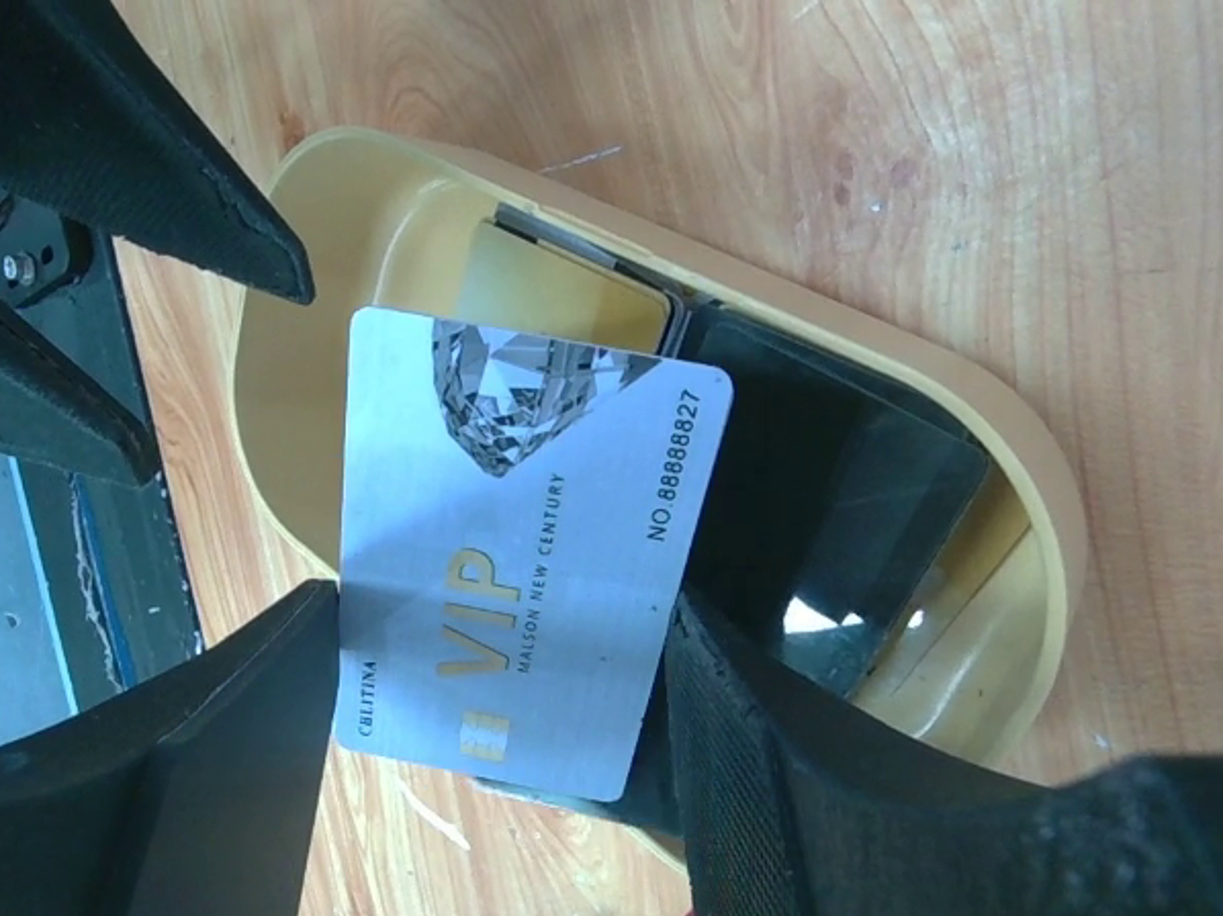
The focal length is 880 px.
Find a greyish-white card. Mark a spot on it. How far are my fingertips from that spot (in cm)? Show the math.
Where the fingertips would meet: pixel (499, 601), depth: about 14.9 cm
Greyish-white card: pixel (526, 440), depth: about 12.8 cm
Forward = object depth - fingertip depth = 12.8 - 14.9 = -2.1 cm
Right of the fingertips: about 0.5 cm
Down from the fingertips: about -2.6 cm
Total distance = sqrt(forward^2 + right^2 + down^2) = sqrt((-2.1)^2 + 0.5^2 + (-2.6)^2) = 3.4 cm
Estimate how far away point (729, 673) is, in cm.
10.1
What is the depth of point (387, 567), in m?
0.14
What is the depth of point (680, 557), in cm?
13.4
